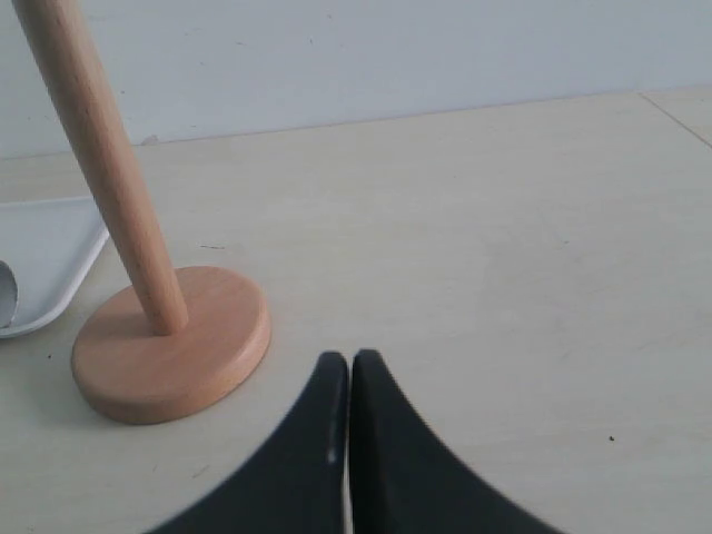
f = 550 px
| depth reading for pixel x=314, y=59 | 62.2 cm |
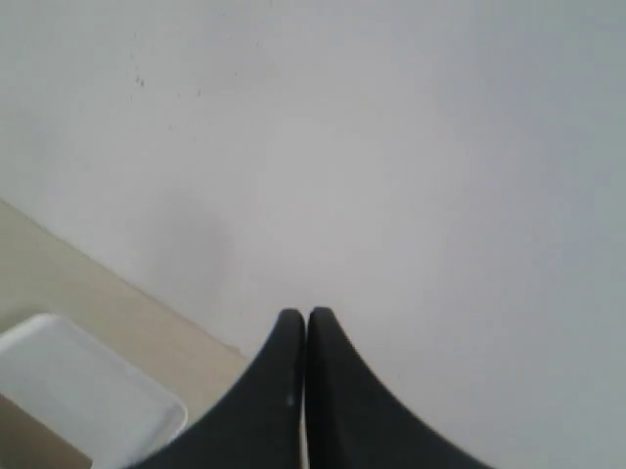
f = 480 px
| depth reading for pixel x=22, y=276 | 75.3 cm |
